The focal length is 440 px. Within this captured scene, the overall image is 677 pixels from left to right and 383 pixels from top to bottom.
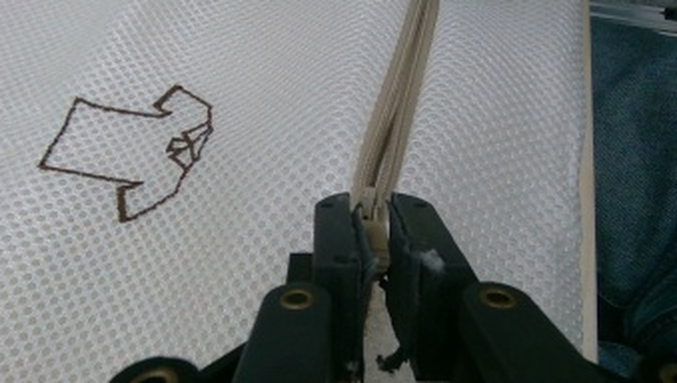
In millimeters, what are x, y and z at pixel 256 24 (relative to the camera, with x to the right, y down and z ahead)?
(-39, -79, 207)

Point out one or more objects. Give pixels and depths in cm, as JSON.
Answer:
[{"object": "zipper", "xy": [402, 90], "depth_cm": 17.7}]

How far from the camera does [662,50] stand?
24.1 cm

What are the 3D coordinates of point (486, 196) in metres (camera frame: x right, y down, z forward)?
(0.053, 0.002, 0.154)

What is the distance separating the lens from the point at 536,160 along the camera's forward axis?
16.1 centimetres

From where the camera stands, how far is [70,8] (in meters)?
0.21

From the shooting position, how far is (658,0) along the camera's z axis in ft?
3.54

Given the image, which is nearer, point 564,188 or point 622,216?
point 564,188

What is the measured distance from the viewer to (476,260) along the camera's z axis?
5.56 inches

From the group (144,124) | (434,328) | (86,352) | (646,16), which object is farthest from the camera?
(646,16)

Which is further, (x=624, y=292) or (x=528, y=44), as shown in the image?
(x=624, y=292)

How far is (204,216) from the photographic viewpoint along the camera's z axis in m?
0.16

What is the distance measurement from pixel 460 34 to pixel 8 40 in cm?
20.9

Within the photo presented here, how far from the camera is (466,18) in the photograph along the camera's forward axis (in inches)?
7.58

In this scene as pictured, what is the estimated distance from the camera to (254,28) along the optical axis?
0.673 ft

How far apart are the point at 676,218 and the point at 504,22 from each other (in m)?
0.13

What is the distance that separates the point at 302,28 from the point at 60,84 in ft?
0.36

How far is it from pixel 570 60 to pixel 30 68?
23.6cm
